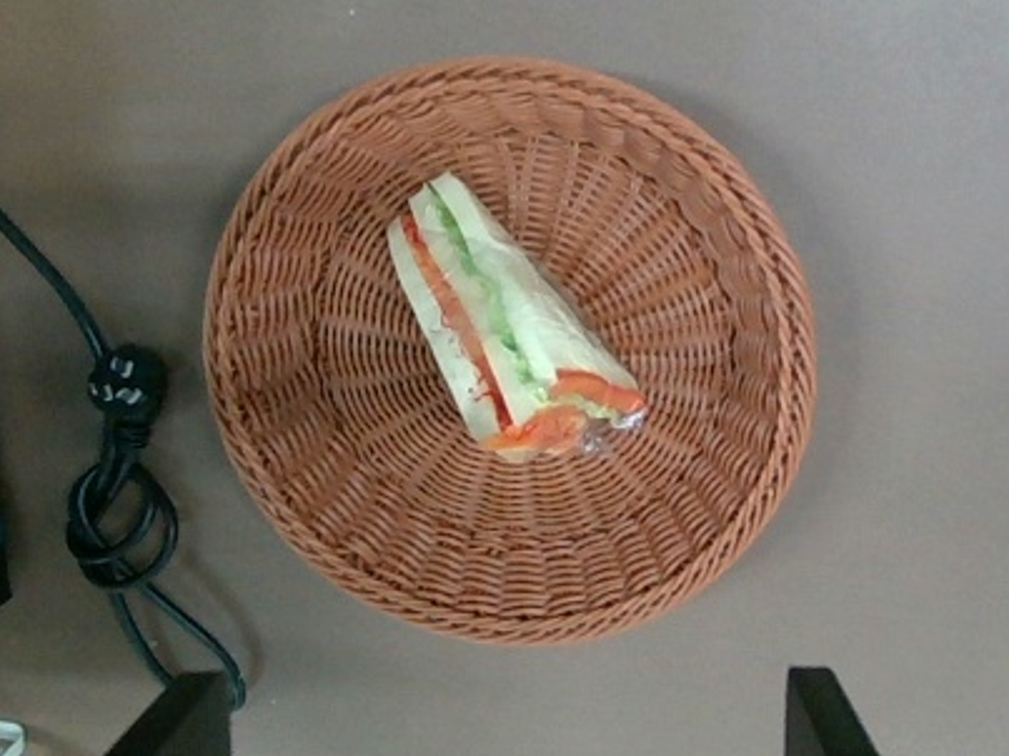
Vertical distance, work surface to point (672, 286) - 1.6 centimeters.
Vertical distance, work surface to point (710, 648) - 0.0 centimeters.
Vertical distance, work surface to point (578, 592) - 4.1 centimeters.
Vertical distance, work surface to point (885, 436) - 0.0 centimeters.
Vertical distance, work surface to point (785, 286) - 5.7 centimeters.
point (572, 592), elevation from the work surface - 4.0 centimeters.
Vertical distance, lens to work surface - 49.5 centimeters.
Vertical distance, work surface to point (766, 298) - 5.1 centimeters.
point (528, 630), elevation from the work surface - 5.5 centimeters.
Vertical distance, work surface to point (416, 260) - 5.4 centimeters.
